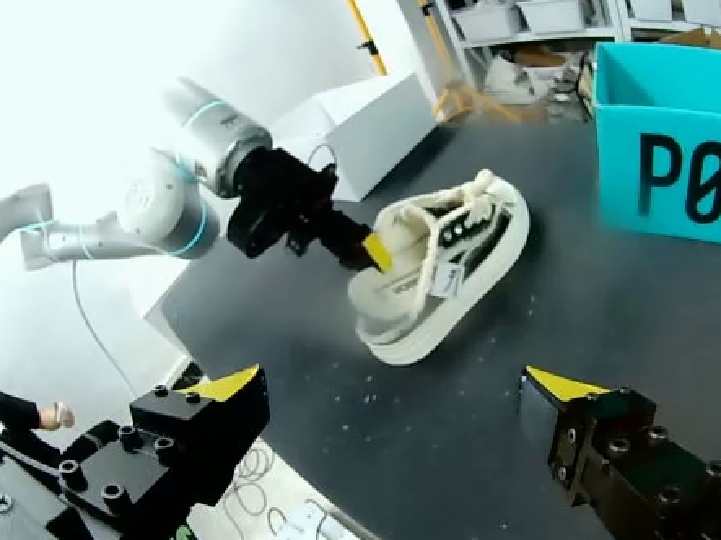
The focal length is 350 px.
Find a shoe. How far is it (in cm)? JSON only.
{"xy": [453, 241], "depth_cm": 32.6}
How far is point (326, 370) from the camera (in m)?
0.37
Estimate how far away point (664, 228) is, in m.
0.30
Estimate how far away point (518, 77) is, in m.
2.20
